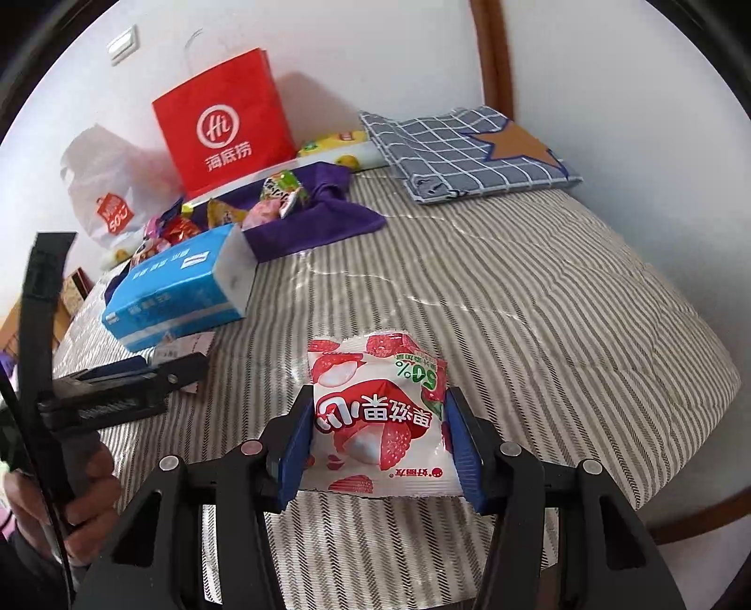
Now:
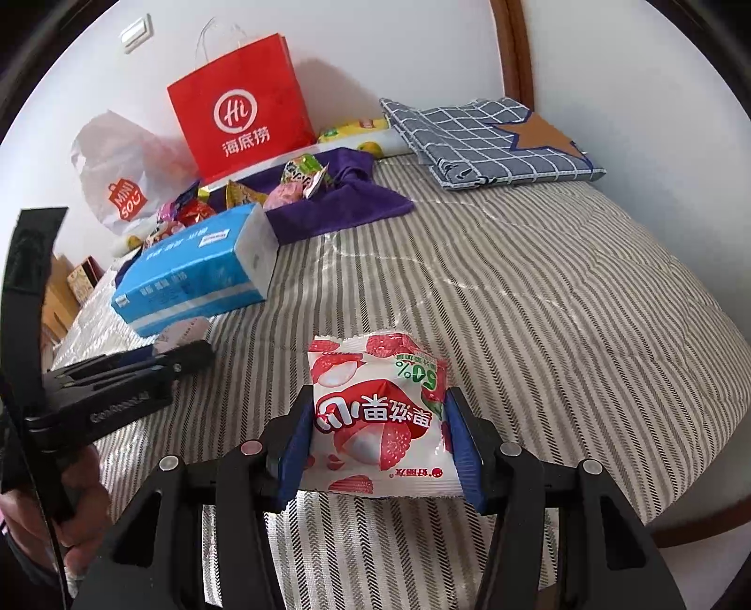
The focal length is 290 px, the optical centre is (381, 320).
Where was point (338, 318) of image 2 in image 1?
[308, 335]
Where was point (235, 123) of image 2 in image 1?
[217, 138]
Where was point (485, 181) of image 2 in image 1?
[456, 194]
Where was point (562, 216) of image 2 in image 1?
[532, 227]
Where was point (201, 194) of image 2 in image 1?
[184, 210]
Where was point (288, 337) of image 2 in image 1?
[264, 353]
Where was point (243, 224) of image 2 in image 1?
[221, 247]
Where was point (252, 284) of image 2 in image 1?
[231, 304]
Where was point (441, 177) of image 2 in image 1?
[414, 191]
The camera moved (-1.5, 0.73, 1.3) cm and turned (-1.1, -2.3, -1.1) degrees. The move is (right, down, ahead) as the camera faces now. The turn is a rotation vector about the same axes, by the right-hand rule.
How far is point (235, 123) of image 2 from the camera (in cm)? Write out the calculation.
In image 1: (217, 138)
Lens distortion: too large to triangulate
Depth: about 37.0 cm
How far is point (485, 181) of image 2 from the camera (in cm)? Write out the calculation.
In image 1: (456, 194)
Lens distortion: too large to triangulate
Depth: about 27.3 cm
